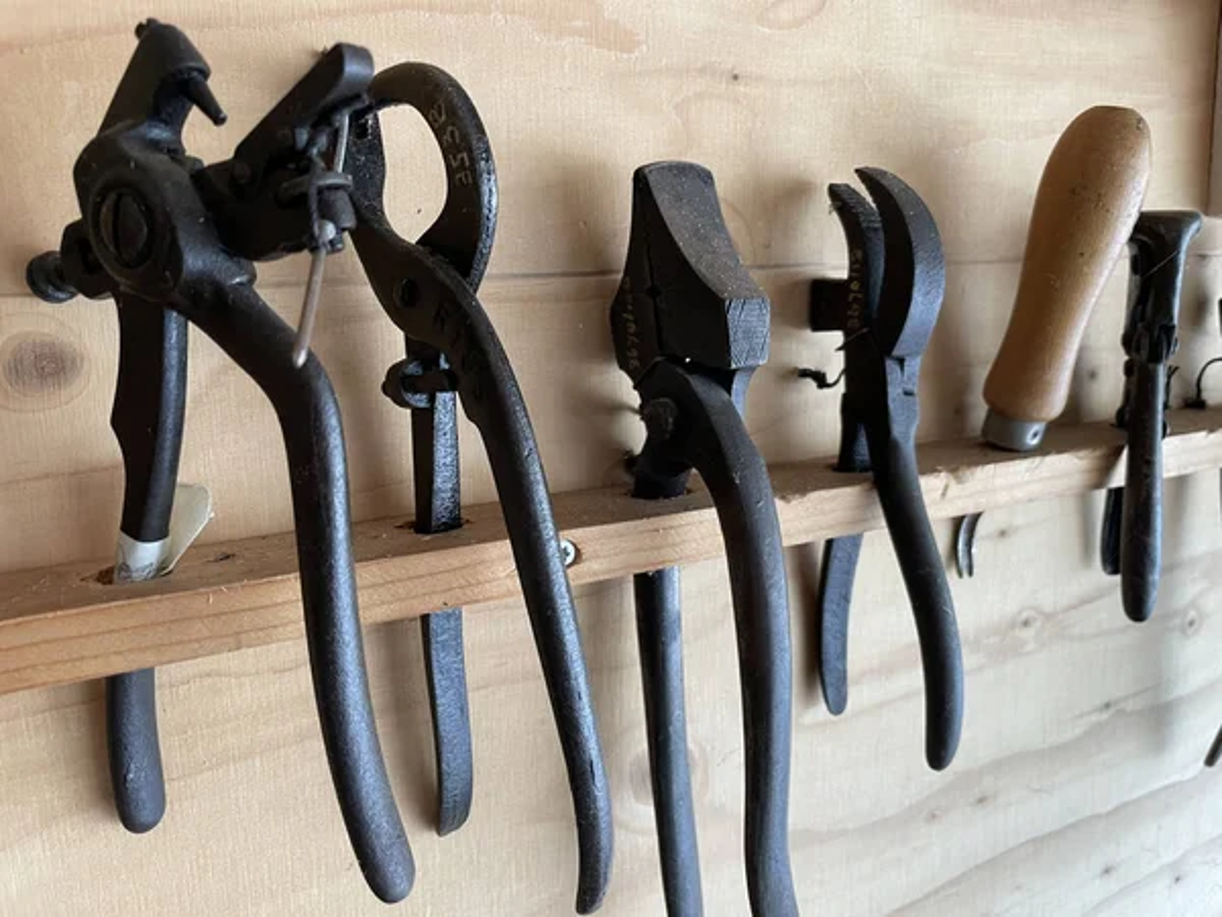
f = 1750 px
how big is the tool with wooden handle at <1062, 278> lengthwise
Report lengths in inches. 6.1 inches.
